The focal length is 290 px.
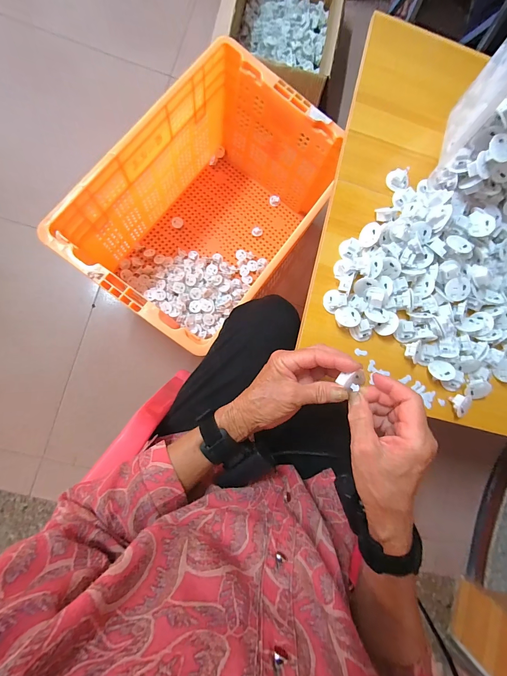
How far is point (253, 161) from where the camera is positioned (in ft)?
2.78

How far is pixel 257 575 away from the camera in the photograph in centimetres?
26.4

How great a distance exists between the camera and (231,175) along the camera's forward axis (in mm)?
921

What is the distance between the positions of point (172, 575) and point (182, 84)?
2.657 ft

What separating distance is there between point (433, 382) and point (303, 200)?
2.256 feet

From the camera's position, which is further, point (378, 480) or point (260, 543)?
point (260, 543)

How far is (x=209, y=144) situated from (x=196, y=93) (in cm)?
19.4

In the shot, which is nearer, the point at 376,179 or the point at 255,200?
the point at 376,179

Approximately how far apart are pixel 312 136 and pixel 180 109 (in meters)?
0.30

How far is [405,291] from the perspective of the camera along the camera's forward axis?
15.63 inches

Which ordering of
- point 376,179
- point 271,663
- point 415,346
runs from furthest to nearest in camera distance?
point 376,179 > point 415,346 > point 271,663

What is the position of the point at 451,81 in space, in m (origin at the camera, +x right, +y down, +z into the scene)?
(0.299, -0.387, 0.444)

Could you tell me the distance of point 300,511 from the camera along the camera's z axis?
359 millimetres

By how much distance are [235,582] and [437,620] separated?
107.6 cm

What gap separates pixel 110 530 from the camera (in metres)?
0.29

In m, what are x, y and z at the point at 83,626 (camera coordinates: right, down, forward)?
(-0.097, 0.164, 0.167)

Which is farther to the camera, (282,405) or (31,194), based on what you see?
(31,194)

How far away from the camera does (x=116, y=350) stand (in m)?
0.83

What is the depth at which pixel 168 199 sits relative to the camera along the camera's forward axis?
841 millimetres

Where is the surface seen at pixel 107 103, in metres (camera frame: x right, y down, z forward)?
(-0.461, -0.740, 0.929)

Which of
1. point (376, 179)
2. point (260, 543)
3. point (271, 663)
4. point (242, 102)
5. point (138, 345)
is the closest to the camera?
point (271, 663)

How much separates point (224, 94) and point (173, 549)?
3.055 ft

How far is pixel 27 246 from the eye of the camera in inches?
31.41
